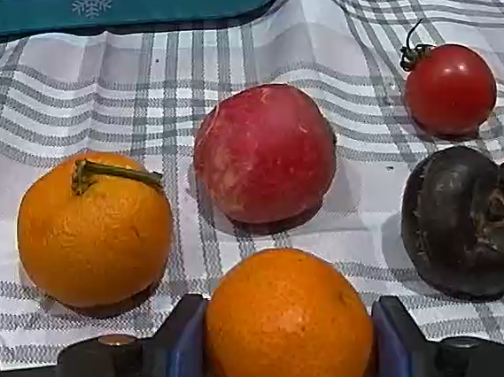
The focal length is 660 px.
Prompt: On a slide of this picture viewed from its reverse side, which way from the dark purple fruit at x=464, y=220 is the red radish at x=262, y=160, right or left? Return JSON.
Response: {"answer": "right"}

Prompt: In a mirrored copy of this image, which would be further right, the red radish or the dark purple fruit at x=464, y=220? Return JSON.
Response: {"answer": "the red radish"}

